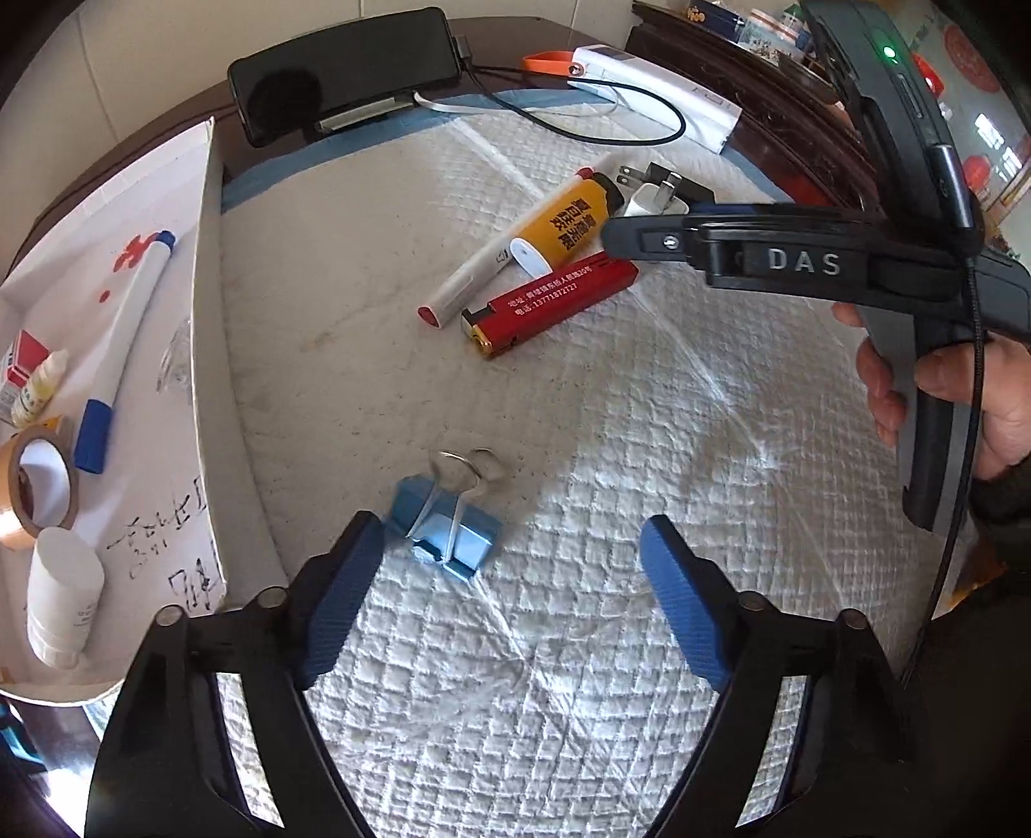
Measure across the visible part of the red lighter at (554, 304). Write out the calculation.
Actual span ≈ 1.9 cm
Opposite edges: (540, 277), (563, 321)
Span in the image = √((563 − 540)² + (321 − 277)²) = 50 px
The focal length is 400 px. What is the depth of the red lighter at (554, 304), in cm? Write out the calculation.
Distance from the camera = focal length × actual span / span in the image = 400 × 1.9 / 50 = 15.2 cm
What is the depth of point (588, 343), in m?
0.153
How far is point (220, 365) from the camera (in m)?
0.116
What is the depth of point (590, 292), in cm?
15.0
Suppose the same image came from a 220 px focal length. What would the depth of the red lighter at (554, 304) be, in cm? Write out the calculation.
Distance from the camera = focal length × actual span / span in the image = 220 × 1.9 / 50 = 8.4 cm
